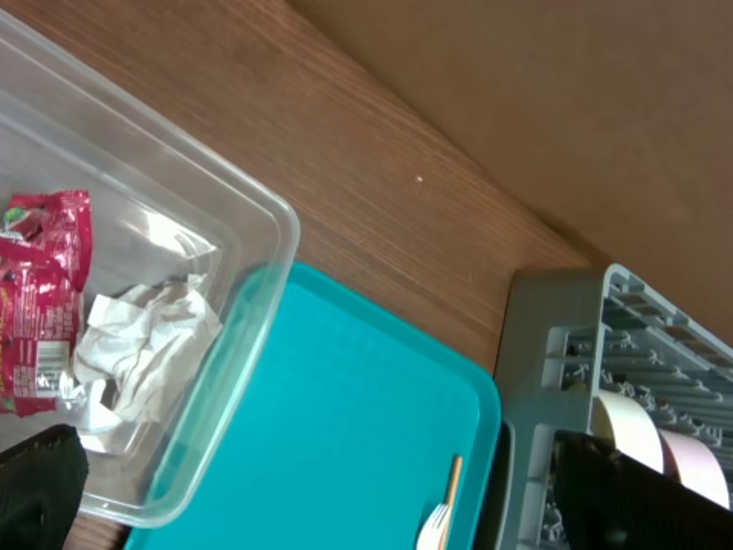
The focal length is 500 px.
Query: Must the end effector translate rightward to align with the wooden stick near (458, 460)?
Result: Yes
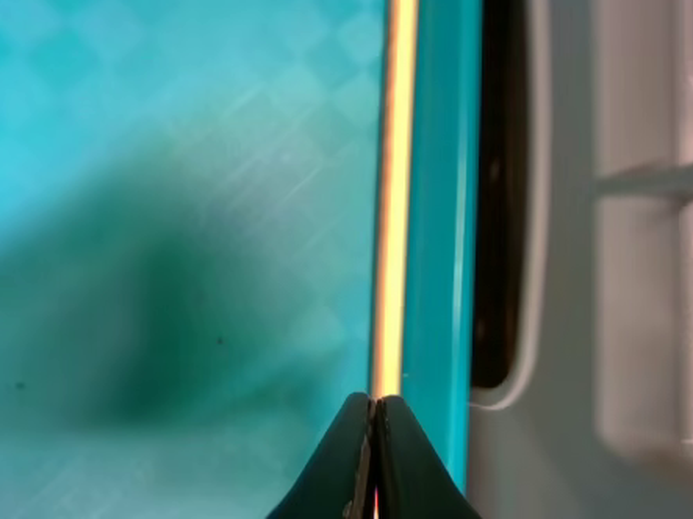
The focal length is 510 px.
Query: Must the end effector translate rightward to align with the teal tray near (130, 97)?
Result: No
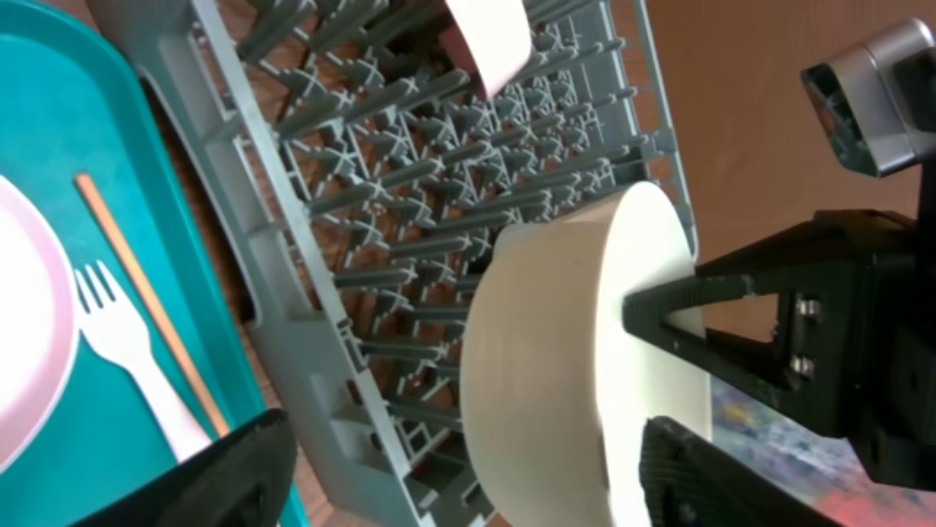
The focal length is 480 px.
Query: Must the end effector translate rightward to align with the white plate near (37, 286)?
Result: No
